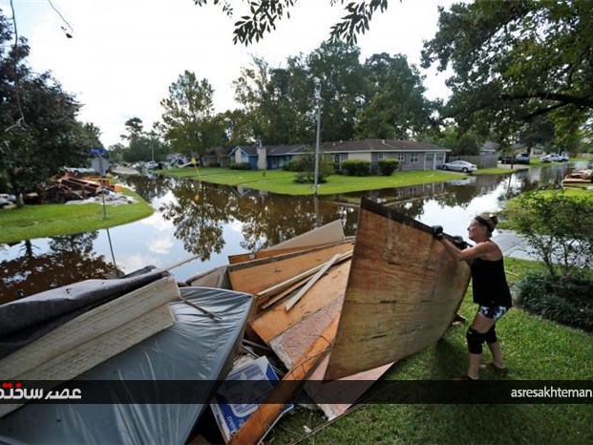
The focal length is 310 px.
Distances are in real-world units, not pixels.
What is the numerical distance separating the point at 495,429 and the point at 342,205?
42.9ft

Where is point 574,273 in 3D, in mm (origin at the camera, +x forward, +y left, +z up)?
(4871, -4358, -799)

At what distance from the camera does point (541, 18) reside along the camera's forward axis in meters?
4.11

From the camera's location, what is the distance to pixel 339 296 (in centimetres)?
385

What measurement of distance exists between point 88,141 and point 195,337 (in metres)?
18.2

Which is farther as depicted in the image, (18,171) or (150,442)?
(18,171)

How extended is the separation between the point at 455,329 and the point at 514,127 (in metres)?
9.46

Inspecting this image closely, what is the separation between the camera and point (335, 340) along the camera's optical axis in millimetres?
2252

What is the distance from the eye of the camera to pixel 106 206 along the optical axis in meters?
15.7

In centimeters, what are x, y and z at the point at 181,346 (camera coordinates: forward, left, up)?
(271, 99, -107)

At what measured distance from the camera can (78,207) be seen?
15.7 m

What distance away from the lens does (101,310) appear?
243cm

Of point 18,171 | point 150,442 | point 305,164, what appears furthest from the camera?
point 305,164

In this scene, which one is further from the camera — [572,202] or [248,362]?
[572,202]

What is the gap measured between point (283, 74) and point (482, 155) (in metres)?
29.1

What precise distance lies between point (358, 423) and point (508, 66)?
358 inches

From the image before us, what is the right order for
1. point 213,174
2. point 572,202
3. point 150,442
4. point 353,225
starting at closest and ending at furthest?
point 150,442, point 572,202, point 353,225, point 213,174

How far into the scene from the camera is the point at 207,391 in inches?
97.0

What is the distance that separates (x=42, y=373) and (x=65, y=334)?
0.27m

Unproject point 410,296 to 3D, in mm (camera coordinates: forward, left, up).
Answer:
(2575, -939, -609)

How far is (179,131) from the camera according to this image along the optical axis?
46.4 m

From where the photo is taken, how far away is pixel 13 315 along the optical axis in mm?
2049
